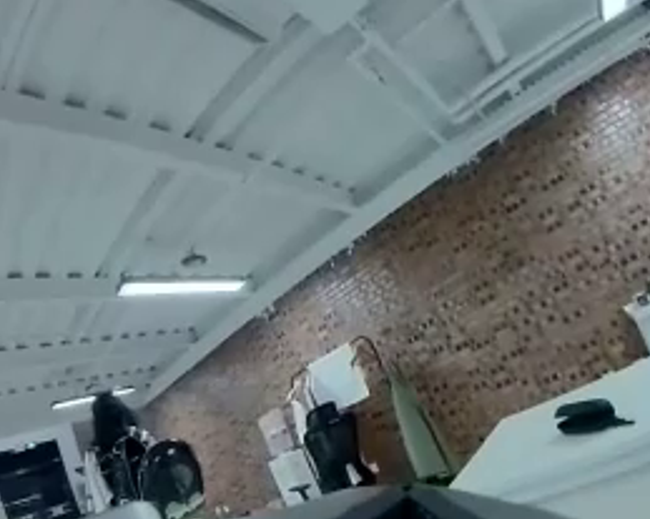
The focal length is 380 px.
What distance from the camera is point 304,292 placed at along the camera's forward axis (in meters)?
3.881

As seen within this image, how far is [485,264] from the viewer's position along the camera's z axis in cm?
273.4

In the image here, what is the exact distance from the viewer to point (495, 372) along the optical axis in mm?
2616

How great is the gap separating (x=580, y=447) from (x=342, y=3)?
181.2cm

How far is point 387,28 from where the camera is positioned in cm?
205.7

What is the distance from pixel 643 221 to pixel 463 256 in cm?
136.3

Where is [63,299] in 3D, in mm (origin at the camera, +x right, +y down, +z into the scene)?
(-2179, 281, 2968)

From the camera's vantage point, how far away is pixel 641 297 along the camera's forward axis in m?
1.911

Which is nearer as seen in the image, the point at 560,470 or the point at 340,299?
the point at 560,470

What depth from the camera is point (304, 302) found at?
3873mm

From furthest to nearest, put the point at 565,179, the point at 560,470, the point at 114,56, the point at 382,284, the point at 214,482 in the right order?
1. the point at 214,482
2. the point at 382,284
3. the point at 565,179
4. the point at 114,56
5. the point at 560,470

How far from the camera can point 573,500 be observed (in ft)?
1.804

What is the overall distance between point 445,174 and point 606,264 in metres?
1.440

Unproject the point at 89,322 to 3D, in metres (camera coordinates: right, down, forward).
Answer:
(-2.503, 0.599, 3.809)

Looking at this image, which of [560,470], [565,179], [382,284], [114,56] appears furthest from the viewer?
[382,284]

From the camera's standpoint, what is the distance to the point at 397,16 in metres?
1.991

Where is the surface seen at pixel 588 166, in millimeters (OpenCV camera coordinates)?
(1830, -716, 2285)

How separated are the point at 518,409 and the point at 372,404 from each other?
52.14 inches

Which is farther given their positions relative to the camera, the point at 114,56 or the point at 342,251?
the point at 342,251

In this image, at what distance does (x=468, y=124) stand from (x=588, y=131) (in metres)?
0.932

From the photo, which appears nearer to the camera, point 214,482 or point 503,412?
point 503,412

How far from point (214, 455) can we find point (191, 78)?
15.336ft

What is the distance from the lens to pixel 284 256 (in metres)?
4.065
